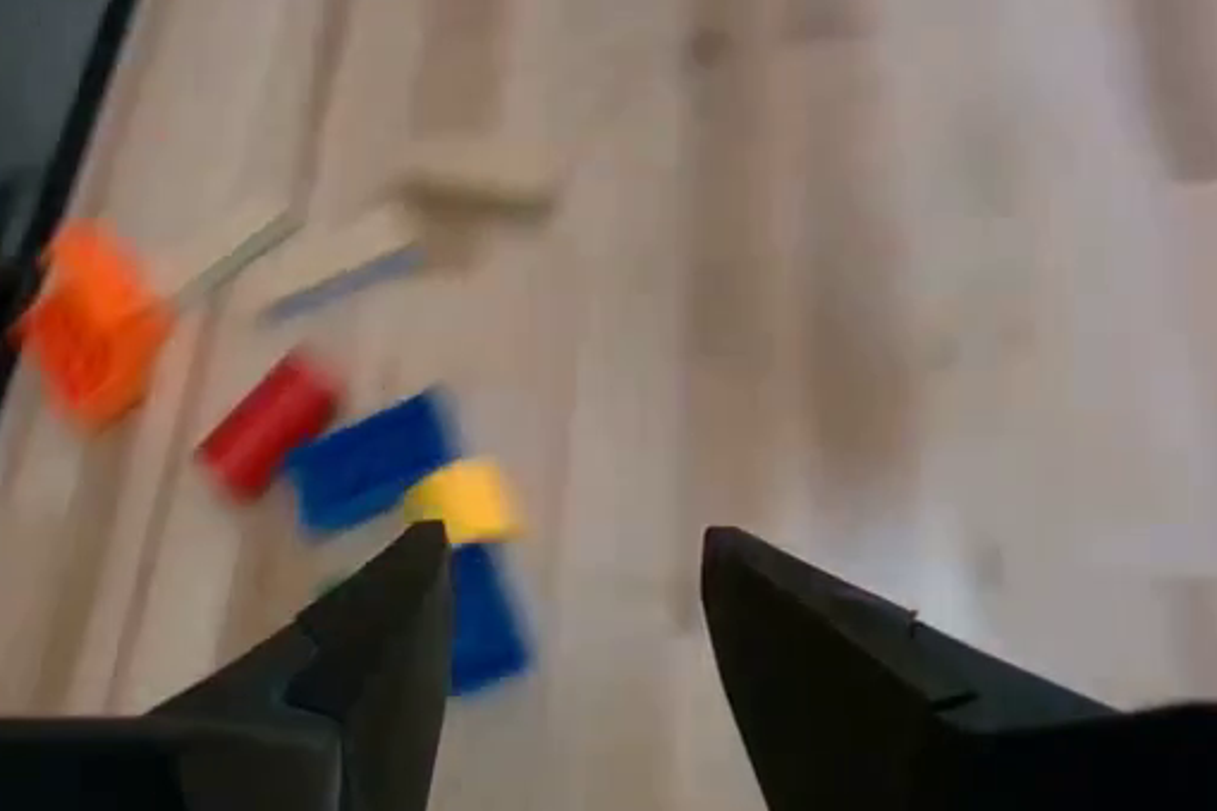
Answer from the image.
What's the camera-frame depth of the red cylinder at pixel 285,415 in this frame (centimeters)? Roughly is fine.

Estimated at 30cm.

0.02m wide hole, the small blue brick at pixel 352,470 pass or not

no

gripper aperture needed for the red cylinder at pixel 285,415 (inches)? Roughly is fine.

Somewhere near 1in.

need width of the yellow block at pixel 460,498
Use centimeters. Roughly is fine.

I'd put it at 4cm.

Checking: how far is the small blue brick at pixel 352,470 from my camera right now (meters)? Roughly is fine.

Maybe 0.29m.

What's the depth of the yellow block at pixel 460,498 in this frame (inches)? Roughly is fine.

It's roughly 11in from the lens.

